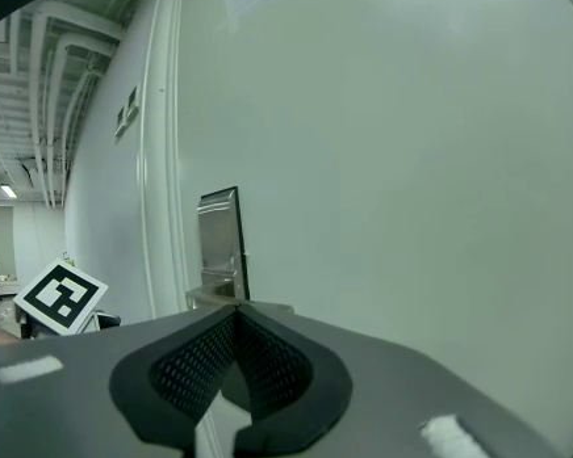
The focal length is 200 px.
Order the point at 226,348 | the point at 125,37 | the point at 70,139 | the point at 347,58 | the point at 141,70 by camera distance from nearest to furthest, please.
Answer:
the point at 226,348
the point at 347,58
the point at 141,70
the point at 125,37
the point at 70,139

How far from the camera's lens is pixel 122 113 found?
0.427 metres

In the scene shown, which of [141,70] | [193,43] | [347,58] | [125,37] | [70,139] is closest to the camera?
[347,58]

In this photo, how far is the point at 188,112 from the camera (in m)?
0.273

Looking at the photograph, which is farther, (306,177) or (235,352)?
(306,177)

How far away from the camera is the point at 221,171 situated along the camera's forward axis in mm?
246

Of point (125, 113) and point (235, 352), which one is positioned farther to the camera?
point (125, 113)

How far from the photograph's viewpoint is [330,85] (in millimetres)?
170

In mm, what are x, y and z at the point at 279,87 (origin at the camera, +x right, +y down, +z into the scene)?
(-1, -161, 195)

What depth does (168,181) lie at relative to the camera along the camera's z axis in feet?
0.978

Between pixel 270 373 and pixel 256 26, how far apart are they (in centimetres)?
36.7

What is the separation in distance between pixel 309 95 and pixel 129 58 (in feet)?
2.811

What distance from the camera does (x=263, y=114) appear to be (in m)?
0.209

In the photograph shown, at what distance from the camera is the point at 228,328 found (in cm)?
9.3

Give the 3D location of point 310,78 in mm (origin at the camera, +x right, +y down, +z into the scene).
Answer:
(33, -155, 178)

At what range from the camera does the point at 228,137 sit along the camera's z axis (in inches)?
9.34

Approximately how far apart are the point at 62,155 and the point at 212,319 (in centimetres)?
276.4

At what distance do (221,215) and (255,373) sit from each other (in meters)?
0.192

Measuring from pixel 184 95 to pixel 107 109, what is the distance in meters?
0.769

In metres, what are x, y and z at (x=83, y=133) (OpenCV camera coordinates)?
(-1.669, -0.798, 0.994)

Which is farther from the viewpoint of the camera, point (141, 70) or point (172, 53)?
point (141, 70)

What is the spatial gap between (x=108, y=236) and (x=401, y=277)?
0.830 metres

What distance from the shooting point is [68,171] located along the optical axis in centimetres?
156.0
